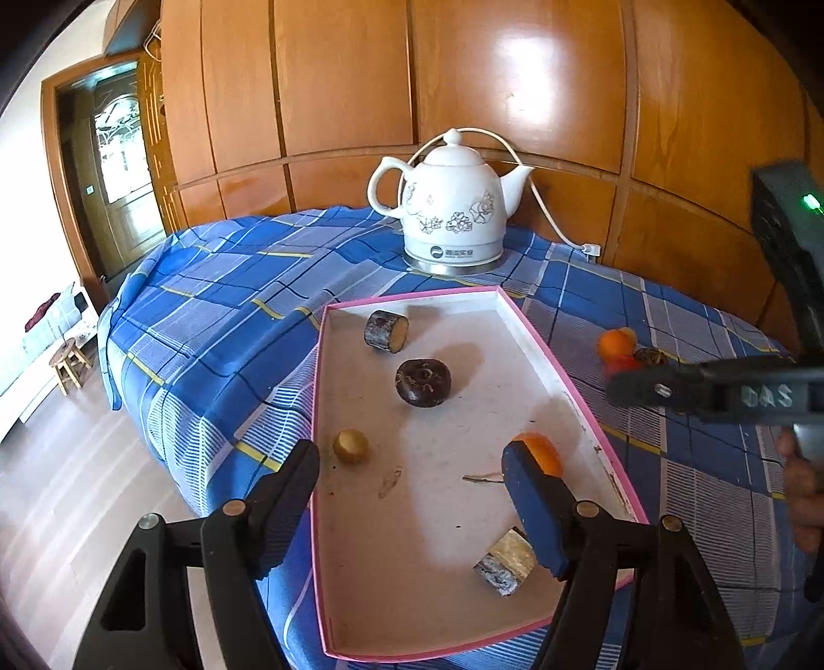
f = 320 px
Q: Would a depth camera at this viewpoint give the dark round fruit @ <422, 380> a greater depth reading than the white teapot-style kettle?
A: No.
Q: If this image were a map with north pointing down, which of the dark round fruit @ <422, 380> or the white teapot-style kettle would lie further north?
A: The dark round fruit.
